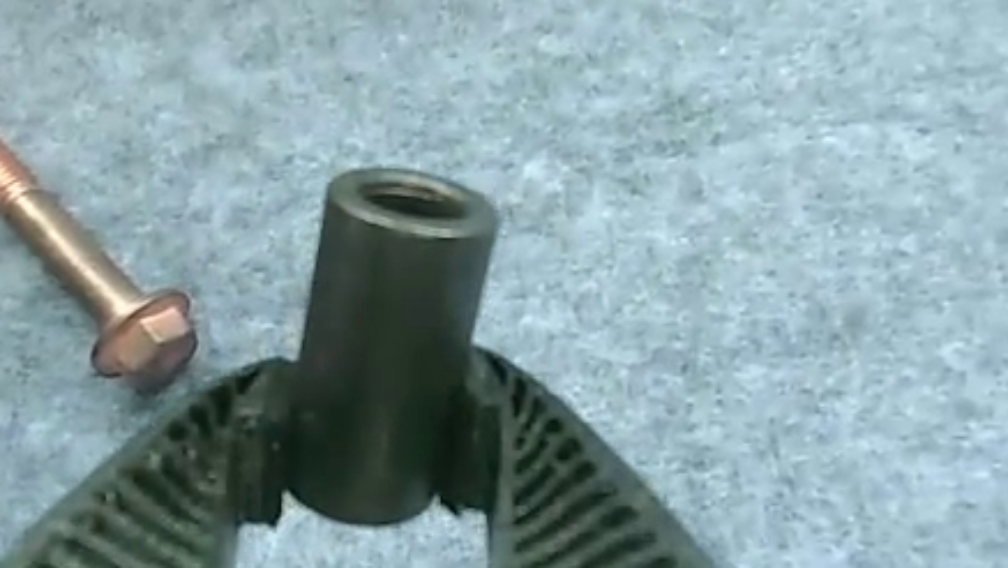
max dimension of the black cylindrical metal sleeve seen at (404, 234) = 0.040m
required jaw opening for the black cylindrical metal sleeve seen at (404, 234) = 0.018m
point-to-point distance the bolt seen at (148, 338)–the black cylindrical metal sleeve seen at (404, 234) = 0.096m
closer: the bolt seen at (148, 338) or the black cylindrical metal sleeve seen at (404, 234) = The black cylindrical metal sleeve
